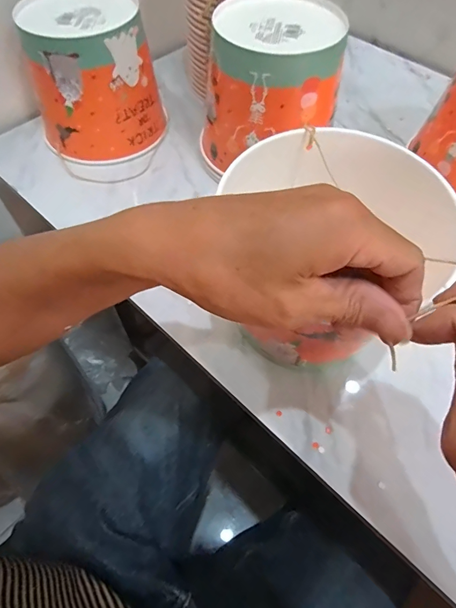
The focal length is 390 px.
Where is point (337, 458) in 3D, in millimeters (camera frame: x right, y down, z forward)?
(87, 122, 309)

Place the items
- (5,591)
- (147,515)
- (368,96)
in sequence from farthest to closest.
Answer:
1. (368,96)
2. (147,515)
3. (5,591)

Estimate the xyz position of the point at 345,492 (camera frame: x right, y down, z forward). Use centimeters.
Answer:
(9.0, 14.4, 29.8)

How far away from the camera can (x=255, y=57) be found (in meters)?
0.347

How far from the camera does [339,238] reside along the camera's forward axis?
0.165 m

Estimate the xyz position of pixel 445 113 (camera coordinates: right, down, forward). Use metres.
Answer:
(0.225, -0.198, 0.405)

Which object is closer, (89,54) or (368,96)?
(89,54)

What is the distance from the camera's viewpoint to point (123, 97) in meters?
0.432

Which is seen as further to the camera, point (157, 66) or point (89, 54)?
point (157, 66)

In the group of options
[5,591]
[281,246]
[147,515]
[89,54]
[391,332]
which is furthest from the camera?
[147,515]

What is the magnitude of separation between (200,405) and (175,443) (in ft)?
0.167

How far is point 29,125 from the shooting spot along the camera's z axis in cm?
51.7

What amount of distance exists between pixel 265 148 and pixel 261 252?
0.514 ft

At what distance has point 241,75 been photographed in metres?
0.367

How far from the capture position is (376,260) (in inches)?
6.85

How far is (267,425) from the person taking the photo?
0.321m

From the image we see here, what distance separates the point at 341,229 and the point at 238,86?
28.0 centimetres

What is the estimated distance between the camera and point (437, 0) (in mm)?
586

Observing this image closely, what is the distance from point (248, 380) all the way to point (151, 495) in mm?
200

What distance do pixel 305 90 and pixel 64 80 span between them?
0.826 feet

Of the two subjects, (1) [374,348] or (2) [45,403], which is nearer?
(1) [374,348]

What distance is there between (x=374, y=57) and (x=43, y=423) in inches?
30.96

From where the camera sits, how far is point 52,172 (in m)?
0.480
